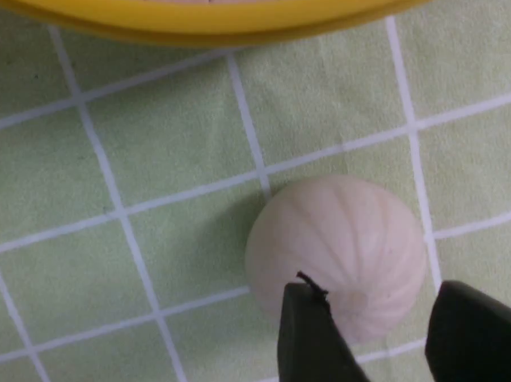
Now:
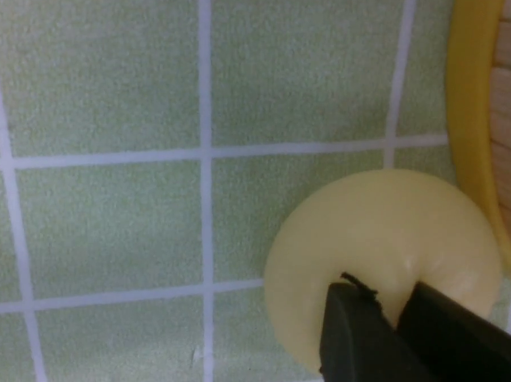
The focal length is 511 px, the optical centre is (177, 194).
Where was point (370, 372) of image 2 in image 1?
on the gripper
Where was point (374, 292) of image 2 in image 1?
on the gripper
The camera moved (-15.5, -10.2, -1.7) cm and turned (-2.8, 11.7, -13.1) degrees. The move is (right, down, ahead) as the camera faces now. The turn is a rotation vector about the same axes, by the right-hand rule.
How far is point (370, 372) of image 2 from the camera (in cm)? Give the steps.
In image 1: it moves with the camera, so can't triangulate
Estimated depth: about 8.0 cm
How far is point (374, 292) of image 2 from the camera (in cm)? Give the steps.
In image 1: it moves with the camera, so can't triangulate
Estimated depth: about 10.7 cm
